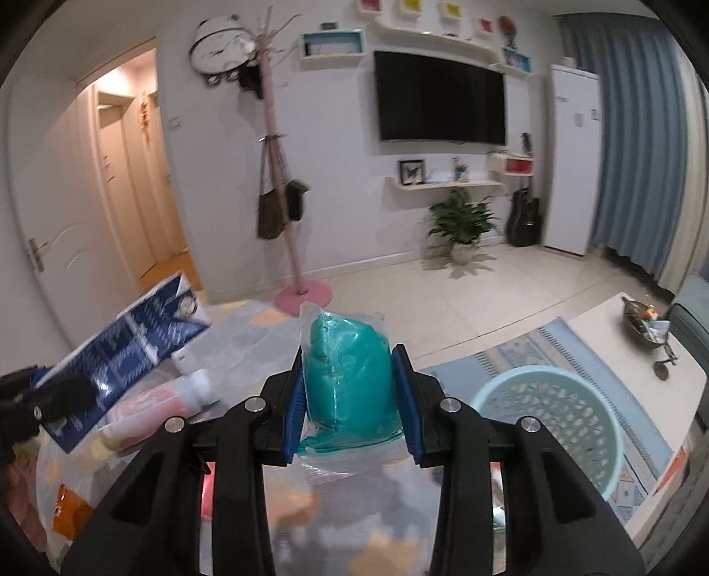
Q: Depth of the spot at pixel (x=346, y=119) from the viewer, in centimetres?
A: The depth is 143.2 centimetres.
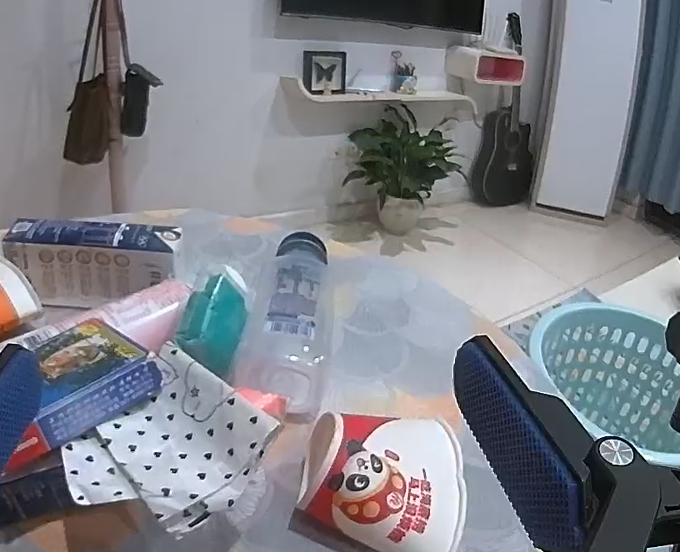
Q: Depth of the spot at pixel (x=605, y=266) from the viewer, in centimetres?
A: The depth is 218.5 centimetres.
